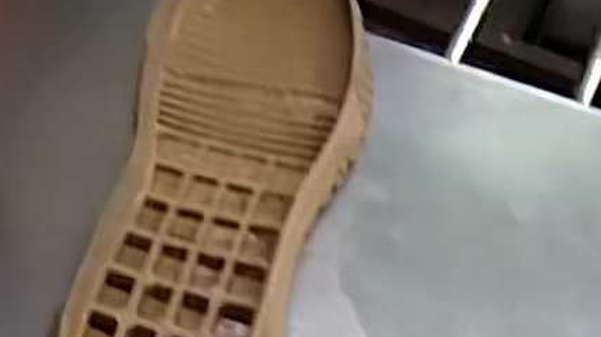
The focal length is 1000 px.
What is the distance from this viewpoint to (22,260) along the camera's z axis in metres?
0.61

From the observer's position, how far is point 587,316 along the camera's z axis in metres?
0.43

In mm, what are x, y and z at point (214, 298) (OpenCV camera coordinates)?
(-35, 53, 402)

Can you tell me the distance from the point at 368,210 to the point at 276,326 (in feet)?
0.29

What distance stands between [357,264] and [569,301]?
0.09m

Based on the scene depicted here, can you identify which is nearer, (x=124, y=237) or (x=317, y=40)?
(x=124, y=237)

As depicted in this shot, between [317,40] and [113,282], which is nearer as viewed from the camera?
[113,282]

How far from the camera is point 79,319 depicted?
1.274 ft

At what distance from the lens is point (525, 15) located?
3.007 ft

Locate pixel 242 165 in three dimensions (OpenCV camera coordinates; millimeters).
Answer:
(-27, -1, 453)

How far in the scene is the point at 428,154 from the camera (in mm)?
474

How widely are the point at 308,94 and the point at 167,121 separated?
0.228 ft

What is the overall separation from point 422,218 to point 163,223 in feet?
0.39

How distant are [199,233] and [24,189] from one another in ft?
0.69

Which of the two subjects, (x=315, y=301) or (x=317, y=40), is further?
(x=317, y=40)

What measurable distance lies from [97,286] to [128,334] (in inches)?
0.97

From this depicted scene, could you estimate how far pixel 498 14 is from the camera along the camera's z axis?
2.823ft

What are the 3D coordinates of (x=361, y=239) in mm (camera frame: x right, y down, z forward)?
(27, 31, 446)

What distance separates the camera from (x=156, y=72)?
48.0 centimetres

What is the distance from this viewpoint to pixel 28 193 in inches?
23.57

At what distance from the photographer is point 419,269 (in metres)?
0.44
